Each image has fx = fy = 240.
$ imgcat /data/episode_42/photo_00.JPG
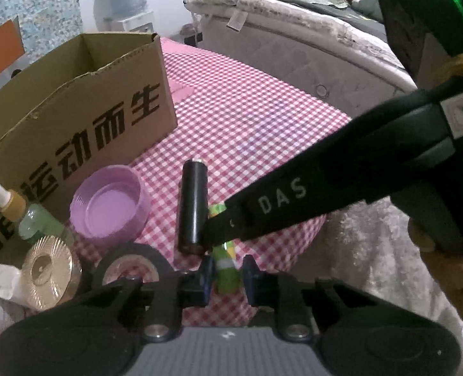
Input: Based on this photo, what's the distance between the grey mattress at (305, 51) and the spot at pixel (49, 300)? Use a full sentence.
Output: The distance separating the grey mattress at (305, 51) and the spot at pixel (49, 300) is roughly 64.2 cm.
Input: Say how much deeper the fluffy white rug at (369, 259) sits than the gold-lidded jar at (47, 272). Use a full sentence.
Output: The additional distance from the camera to the fluffy white rug at (369, 259), beyond the gold-lidded jar at (47, 272), is 7.0 cm.
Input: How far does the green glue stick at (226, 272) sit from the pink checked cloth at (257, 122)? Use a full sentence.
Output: The direct distance between the pink checked cloth at (257, 122) and the green glue stick at (226, 272) works out to 17.5 cm.
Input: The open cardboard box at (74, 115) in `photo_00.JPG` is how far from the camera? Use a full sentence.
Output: The open cardboard box at (74, 115) in `photo_00.JPG` has a depth from the camera of 15.2 cm.
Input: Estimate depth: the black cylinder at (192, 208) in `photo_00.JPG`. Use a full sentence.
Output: From the lens, the black cylinder at (192, 208) in `photo_00.JPG` is about 17.3 cm away.
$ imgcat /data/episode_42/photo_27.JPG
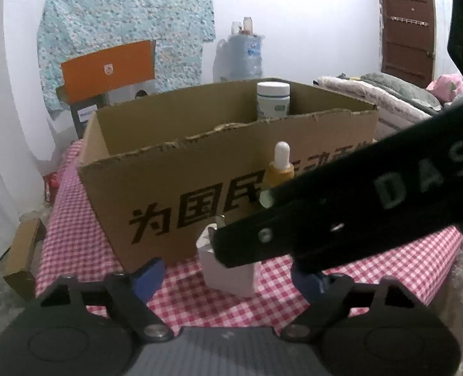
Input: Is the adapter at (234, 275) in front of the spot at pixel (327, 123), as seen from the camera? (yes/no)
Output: Yes.
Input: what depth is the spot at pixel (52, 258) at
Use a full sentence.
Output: Looking through the camera, the spot at pixel (52, 258) is about 20.8 cm away.
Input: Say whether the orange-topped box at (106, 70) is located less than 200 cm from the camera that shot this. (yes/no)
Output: Yes.
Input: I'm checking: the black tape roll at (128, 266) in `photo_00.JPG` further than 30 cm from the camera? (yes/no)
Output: No.
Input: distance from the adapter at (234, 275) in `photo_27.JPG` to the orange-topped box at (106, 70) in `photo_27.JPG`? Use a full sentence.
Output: The estimated distance from the orange-topped box at (106, 70) in `photo_27.JPG` to the adapter at (234, 275) in `photo_27.JPG` is 115.2 cm.
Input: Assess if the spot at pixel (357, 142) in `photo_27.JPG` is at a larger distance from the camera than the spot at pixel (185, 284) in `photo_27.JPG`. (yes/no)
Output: Yes.
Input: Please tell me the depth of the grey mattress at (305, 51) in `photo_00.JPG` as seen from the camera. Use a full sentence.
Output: The range from the camera to the grey mattress at (305, 51) in `photo_00.JPG` is 49.9 cm.
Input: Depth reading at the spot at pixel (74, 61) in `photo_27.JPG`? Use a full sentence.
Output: The camera sees the spot at pixel (74, 61) in `photo_27.JPG` at a depth of 80.4 cm.
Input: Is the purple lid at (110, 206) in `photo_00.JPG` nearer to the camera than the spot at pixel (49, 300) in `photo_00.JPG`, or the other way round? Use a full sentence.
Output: Of the spot at pixel (49, 300) in `photo_00.JPG` and the purple lid at (110, 206) in `photo_00.JPG`, the one in front from the camera's view is the spot at pixel (49, 300) in `photo_00.JPG`.
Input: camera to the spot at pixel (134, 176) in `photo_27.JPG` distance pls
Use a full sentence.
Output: Along the camera's viewing axis, the spot at pixel (134, 176) in `photo_27.JPG` is 15.0 cm out.
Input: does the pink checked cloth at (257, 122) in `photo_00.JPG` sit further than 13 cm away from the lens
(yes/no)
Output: Yes.
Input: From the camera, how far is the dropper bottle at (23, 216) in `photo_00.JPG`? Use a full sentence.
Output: The photo places the dropper bottle at (23, 216) in `photo_00.JPG` at a depth of 12.8 cm.
